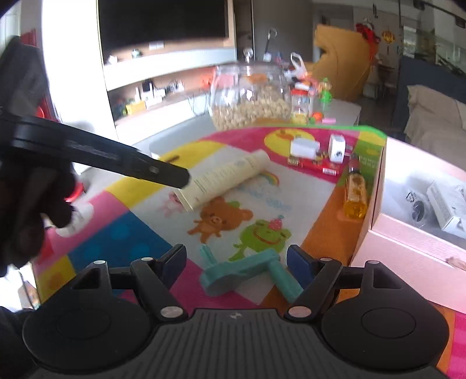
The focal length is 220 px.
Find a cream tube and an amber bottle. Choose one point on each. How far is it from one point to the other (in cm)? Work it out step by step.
Cream tube: at (227, 175), depth ≈ 26.8 cm
Amber bottle: at (355, 189), depth ≈ 22.7 cm
Difference in the image plane ≈ 15.1 cm
Depth difference = 26.8 - 22.7 = 4.1 cm
Total distance = √(difference in the image plane² + depth difference²) = √(15.1² + 4.1²) = 15.6 cm
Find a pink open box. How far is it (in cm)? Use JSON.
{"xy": [414, 233], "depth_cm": 11.8}
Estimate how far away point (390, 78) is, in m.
2.669
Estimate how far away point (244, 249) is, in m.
0.203
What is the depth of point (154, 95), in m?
2.001
